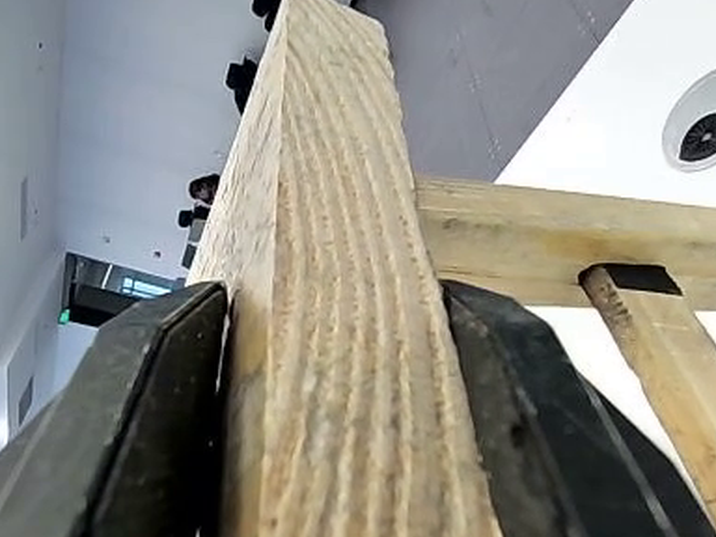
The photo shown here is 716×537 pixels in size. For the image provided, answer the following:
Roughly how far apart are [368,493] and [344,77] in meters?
0.094

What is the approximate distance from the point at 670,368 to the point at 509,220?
53mm

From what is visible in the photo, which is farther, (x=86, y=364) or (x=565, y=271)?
(x=565, y=271)

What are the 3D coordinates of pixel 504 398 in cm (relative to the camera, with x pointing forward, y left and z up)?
(6.8, -1.7, -1.5)

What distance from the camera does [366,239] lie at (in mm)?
93

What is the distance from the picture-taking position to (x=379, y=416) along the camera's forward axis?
0.231 ft

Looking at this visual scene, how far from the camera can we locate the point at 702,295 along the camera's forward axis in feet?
0.582

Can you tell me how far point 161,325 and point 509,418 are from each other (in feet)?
0.146

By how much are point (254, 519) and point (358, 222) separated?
0.165ft

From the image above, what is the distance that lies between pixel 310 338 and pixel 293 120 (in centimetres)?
5.3

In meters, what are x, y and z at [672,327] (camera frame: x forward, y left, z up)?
(0.151, -0.081, -0.015)

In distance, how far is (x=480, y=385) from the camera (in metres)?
0.073

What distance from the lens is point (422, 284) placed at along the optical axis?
88mm

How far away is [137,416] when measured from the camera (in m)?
0.061

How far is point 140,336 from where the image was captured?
7.2 centimetres

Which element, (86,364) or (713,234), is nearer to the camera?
(86,364)

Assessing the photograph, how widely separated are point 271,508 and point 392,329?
30 mm

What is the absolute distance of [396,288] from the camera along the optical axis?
86mm

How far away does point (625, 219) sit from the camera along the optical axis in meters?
0.157

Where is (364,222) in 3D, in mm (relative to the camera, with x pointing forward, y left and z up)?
(96, -1, 8)
